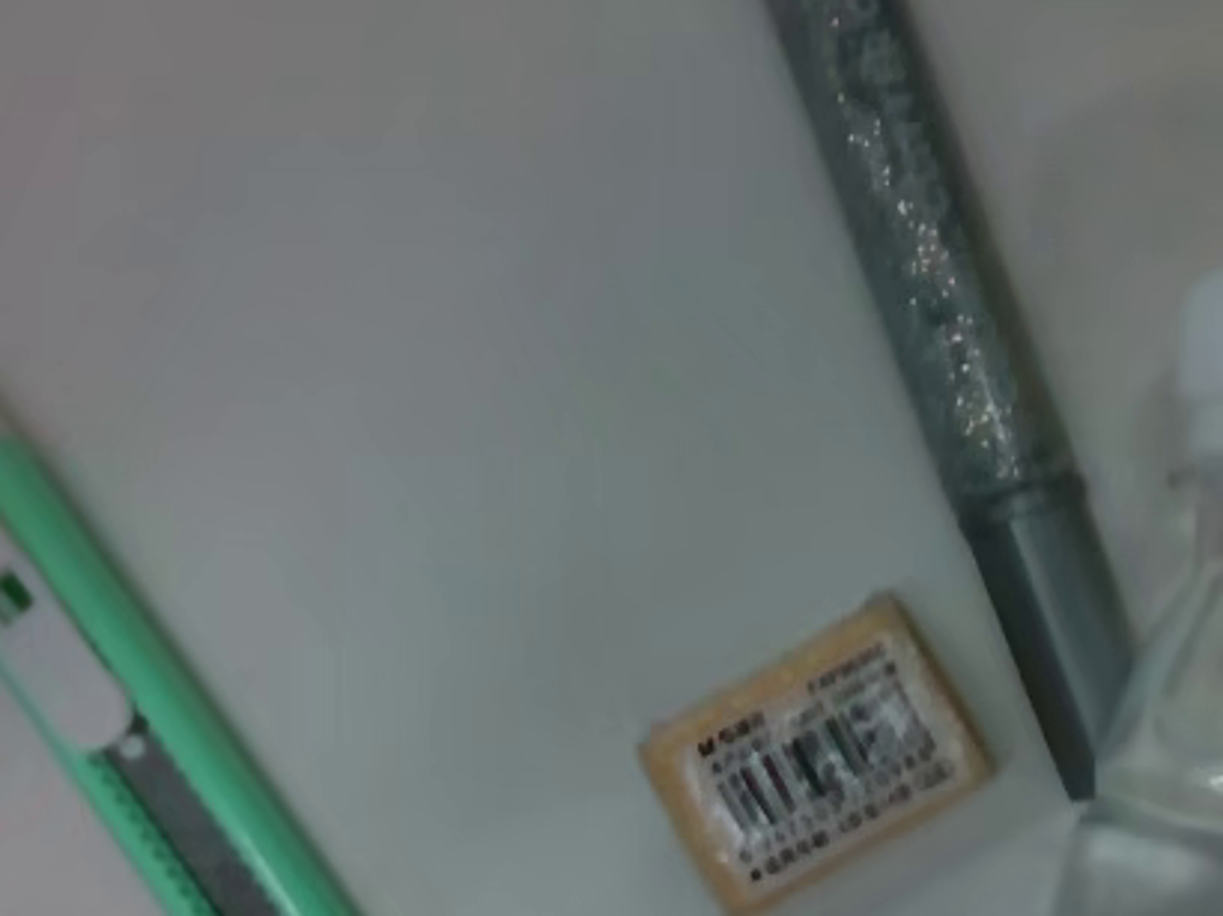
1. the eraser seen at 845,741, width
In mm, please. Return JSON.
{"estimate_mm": 22}
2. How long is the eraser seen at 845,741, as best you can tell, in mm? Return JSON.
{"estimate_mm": 32}
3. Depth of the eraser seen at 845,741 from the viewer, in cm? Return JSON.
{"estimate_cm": 18.8}
